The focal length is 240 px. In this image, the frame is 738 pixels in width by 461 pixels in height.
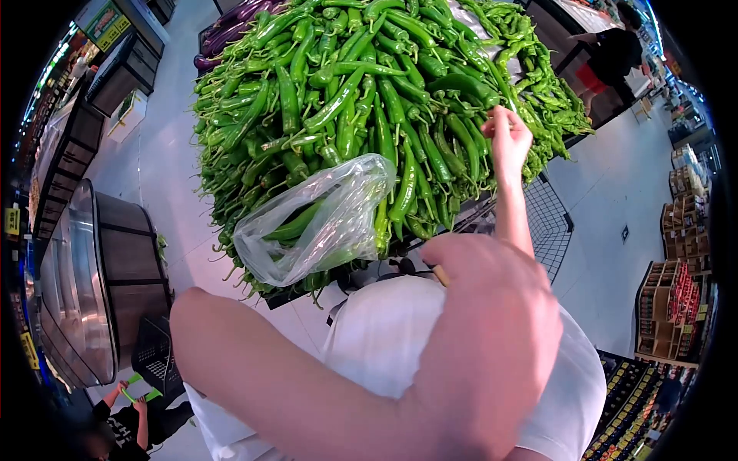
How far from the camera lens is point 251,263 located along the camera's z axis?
0.291 metres

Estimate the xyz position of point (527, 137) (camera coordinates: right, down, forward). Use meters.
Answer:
(0.253, -0.143, 0.288)

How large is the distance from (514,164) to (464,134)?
0.223 metres

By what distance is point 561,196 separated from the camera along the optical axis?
1576mm

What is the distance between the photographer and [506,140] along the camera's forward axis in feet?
0.963

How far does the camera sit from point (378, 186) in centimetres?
33.8

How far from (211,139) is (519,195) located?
0.671m

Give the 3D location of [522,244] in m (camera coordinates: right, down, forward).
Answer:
(0.272, 0.028, 0.345)

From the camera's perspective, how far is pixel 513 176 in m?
0.314

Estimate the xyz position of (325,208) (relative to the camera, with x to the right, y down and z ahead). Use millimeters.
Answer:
(-65, -32, 375)

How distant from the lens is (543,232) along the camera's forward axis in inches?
42.06

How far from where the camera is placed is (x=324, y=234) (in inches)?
13.02

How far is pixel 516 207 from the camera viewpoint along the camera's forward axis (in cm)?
33.0

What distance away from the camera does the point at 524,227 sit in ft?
1.126
